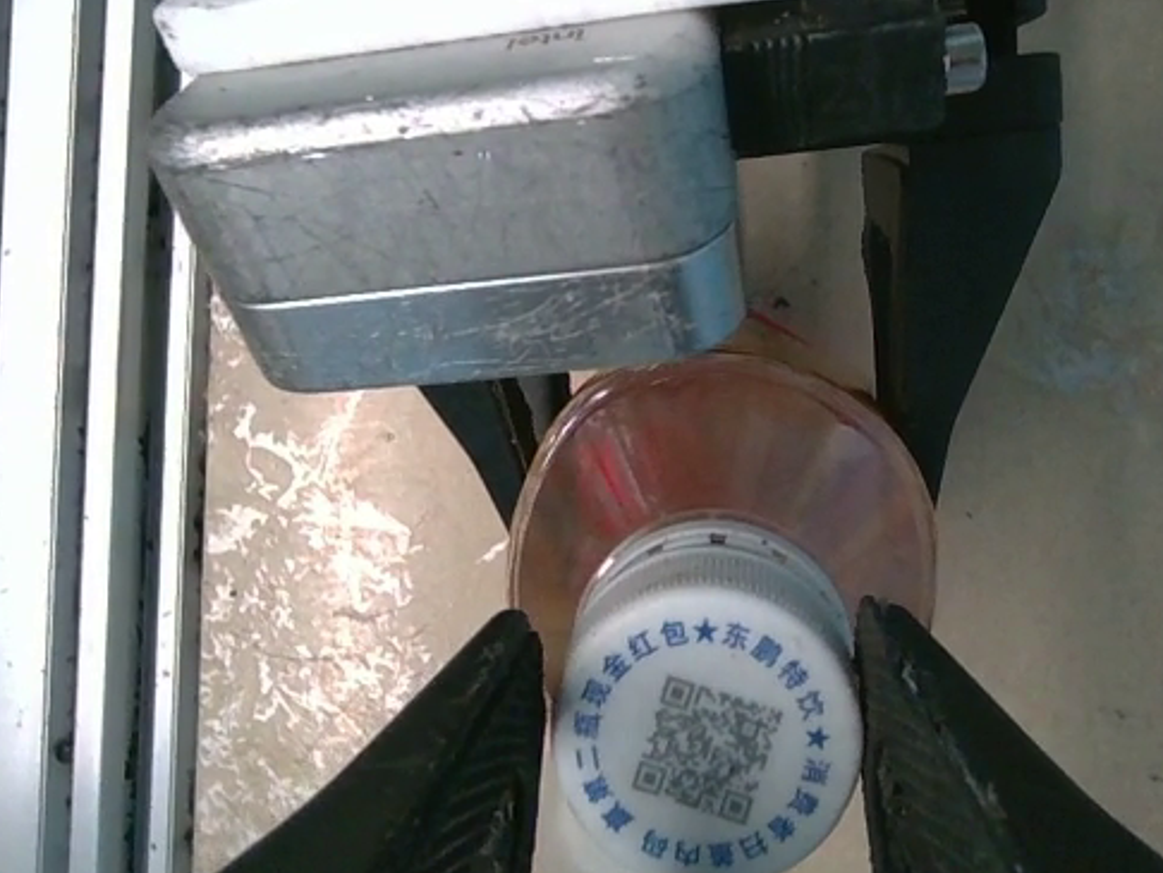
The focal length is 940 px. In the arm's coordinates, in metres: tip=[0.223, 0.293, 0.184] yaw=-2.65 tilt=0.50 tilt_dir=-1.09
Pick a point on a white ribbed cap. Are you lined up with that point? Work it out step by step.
White ribbed cap: pixel (709, 735)
Where the gripper would land: (696, 653)
Offset right in the image ≈ 0.001 m
Offset up in the image ≈ -0.005 m
Image right, in the arm's axes = (cos(yaw), sin(yaw)) = (cos(-2.65), sin(-2.65)) = (-0.882, -0.472)
Image up, in the arm's axes = (-sin(yaw), cos(yaw)) = (0.472, -0.882)
Move = offset right · image right + offset up · image up = 0.001 · (-0.882, -0.472) + (-0.005) · (0.472, -0.882) = (-0.003, 0.004) m
Target = tip + move = (0.223, 0.293) + (-0.003, 0.004) = (0.220, 0.297) m
Length of the move = √((-0.003)² + 0.004²) = 0.005 m
Lined up (within 0.02 m)? 0.005 < 0.02, so yes
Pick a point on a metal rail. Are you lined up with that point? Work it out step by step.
Metal rail: pixel (61, 340)
Where the gripper would land: (696, 653)
Offset right in the image ≈ -0.193 m
Offset up in the image ≈ 0.036 m
Image right, in the arm's axes = (cos(yaw), sin(yaw)) = (cos(-2.65), sin(-2.65)) = (-0.882, -0.472)
Image up, in the arm's axes = (-sin(yaw), cos(yaw)) = (0.472, -0.882)
Move = offset right · image right + offset up · image up = -0.193 · (-0.882, -0.472) + 0.036 · (0.472, -0.882) = (0.187, 0.059) m
Target = tip + move = (0.223, 0.293) + (0.187, 0.059) = (0.410, 0.352) m
Length of the move = √(0.187² + 0.059²) = 0.196 m
Lined up (within 0.02 m)? 0.196 ≥ 0.02, so no
